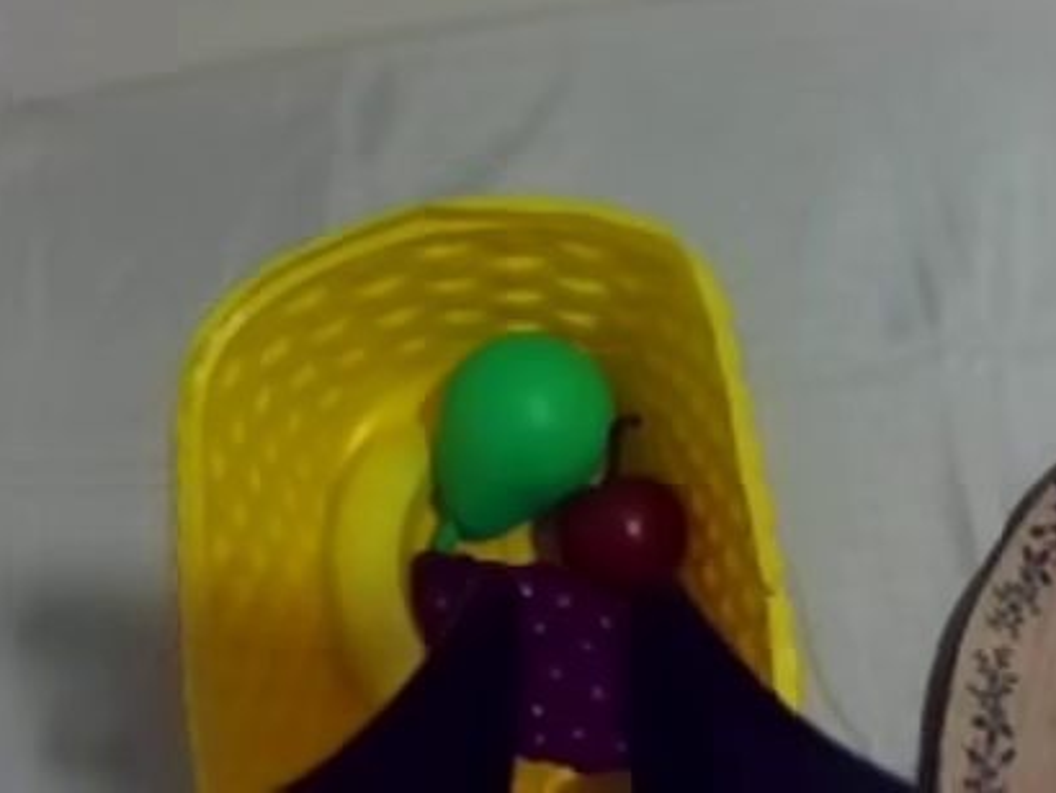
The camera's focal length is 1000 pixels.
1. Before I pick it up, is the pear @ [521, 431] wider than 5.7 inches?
No.
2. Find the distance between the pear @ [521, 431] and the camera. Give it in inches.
14.6 inches.
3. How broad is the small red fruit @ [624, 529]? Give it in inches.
1.9 inches.
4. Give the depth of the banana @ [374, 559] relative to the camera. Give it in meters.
0.391 meters.
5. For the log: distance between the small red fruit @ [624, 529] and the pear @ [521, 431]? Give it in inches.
2.1 inches.
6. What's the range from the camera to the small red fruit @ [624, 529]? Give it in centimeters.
36.1 centimeters.
